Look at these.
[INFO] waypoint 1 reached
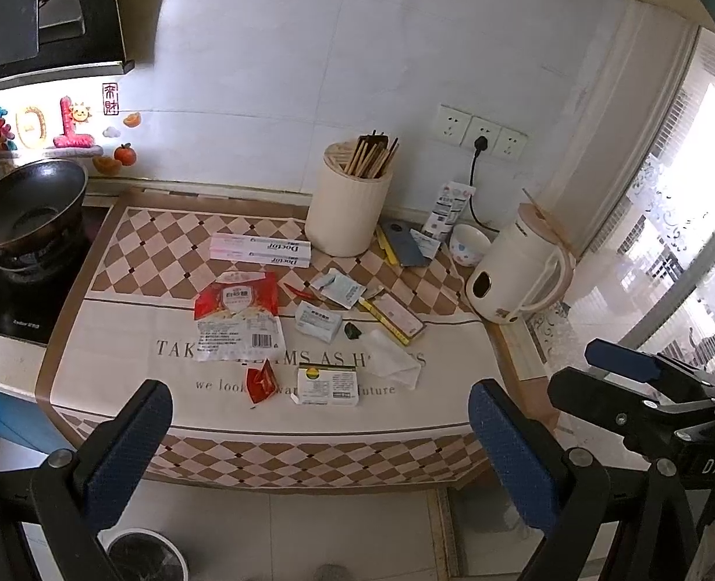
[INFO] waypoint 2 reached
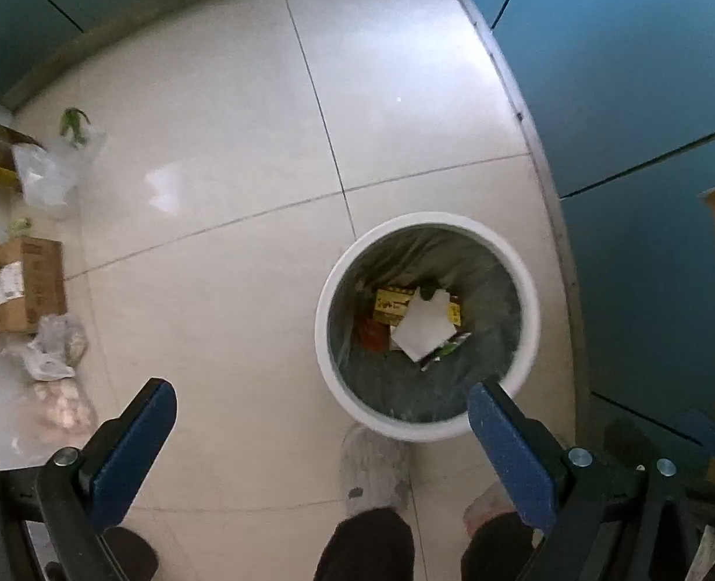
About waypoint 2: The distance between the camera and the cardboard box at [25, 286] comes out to 48 cm.
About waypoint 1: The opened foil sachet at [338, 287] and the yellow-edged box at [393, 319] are 12 cm apart.
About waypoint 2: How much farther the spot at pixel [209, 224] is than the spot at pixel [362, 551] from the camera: 19 cm.
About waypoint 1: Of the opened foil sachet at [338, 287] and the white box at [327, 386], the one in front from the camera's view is the white box.
